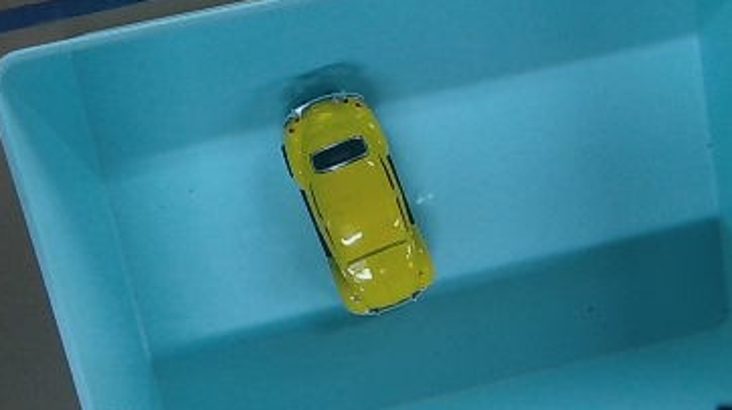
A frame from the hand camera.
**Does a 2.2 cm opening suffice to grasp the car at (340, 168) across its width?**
no

